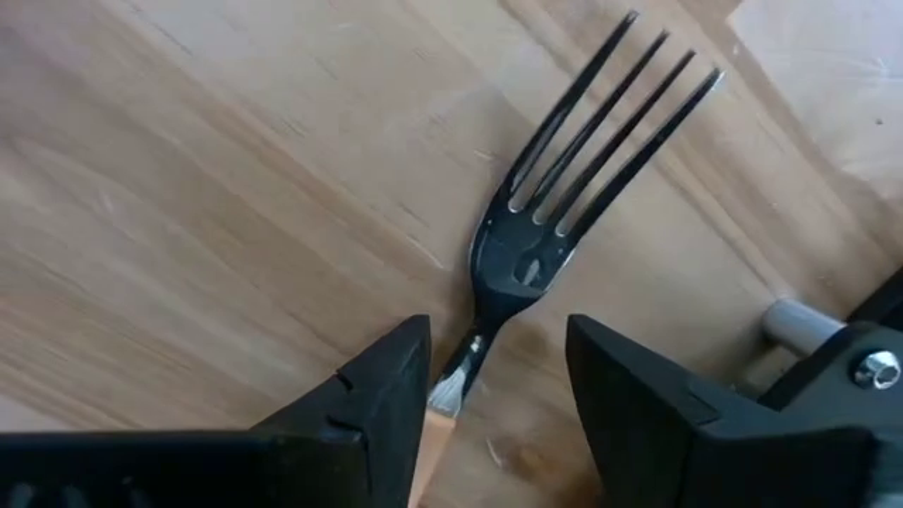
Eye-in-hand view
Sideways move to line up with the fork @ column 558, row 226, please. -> Right by 1.2 centimetres.
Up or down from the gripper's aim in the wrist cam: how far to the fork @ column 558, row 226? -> Up by 2.6 centimetres.
